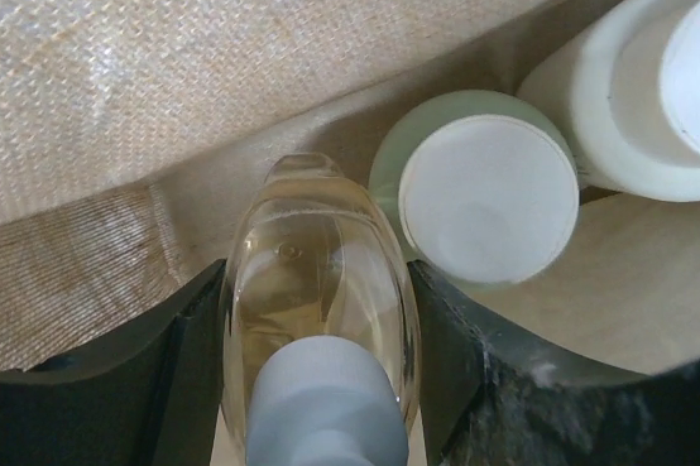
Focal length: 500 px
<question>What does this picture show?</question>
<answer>A dark gripper is around a clear bottle with a white top, beside two other containers with white lids, in what looks like a beige fabric-lined bin.</answer>
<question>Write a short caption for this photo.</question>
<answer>A gripper reaches for a clear bottle in a beige woven bin.</answer>
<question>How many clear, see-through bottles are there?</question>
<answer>Just one</answer>
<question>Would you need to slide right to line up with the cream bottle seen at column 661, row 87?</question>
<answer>yes</answer>
